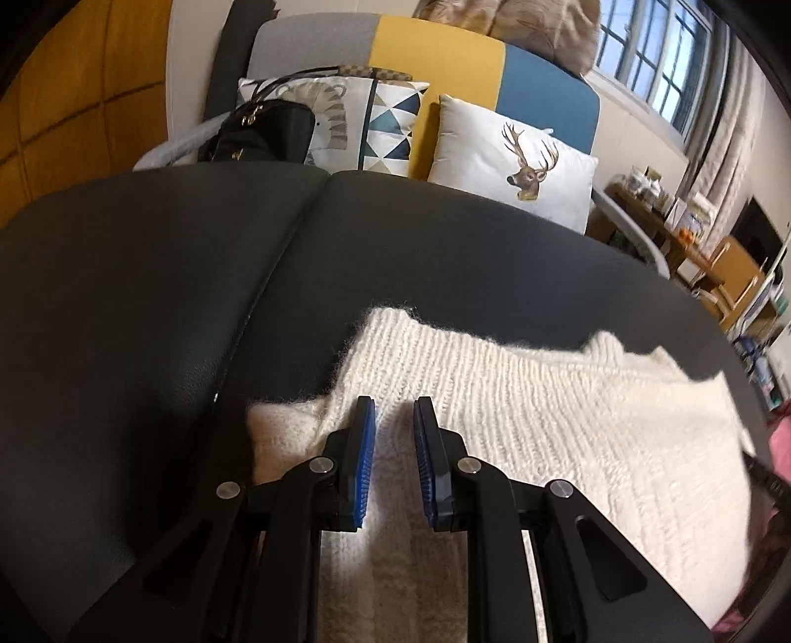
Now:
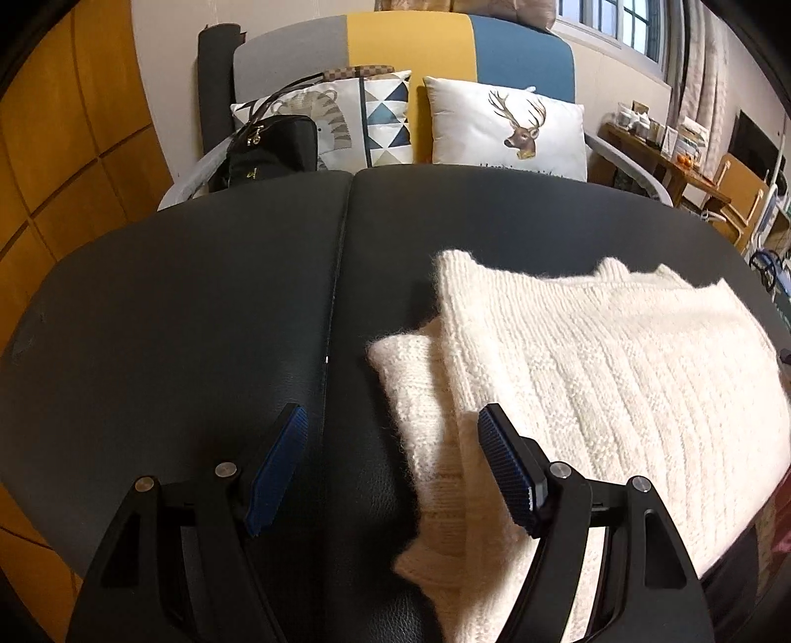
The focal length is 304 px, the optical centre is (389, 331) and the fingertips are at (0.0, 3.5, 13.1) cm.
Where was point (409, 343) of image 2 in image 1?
[298, 421]
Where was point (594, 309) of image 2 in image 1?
[577, 405]
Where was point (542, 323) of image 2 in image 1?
[490, 427]
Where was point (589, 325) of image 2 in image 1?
[564, 432]
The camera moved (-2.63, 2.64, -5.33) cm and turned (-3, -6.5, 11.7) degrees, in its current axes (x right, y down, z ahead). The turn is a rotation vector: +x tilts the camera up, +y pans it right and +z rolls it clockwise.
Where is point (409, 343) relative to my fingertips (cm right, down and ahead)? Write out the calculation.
Same point in image 1: (298, 421)
Lens distortion: small
Corrected for the turn = (298, 421) rotated by (3, 6.5, -11.7) degrees = (353, 415)
Shift in y = 415 - 343 = 72 px
Pixels from centre = 415 - 331 = 84 px
Depth = (focal length * move down - pixels from centre * move ahead) / shift = (304 * 2.64 - 84 * (-5.33)) / 72 = (802.56 - (-447.72)) / 72 = 1250.28 / 72 = 17.4 cm
Right of the camera = (x - centre x) * depth / focal length = (409 - 389) * 17.4 / 304 = 1.1 cm
Down from the camera = (y - centre y) * depth / focal length = (343 - 331) * 17.4 / 304 = 0.7 cm
Offset = (right, down, depth) - fingertips = (1.1, 0.7, 17.4) - (0.0, 3.5, 13.1) = (1.1, -2.8, 4.3) cm
Between the fingers? no
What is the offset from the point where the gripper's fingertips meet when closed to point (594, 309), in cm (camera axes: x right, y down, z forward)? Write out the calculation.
Same point in image 1: (577, 405)
Lens distortion: too large to triangulate
Depth ≈ 17.6 cm
Right of the camera ≈ 14.2 cm
Down from the camera ≈ -1.5 cm
Offset = (right, down, depth) - fingertips = (14.2, -1.5, 17.6) - (0.0, 3.5, 13.1) = (14.2, -5.0, 4.5) cm
Between the fingers? no
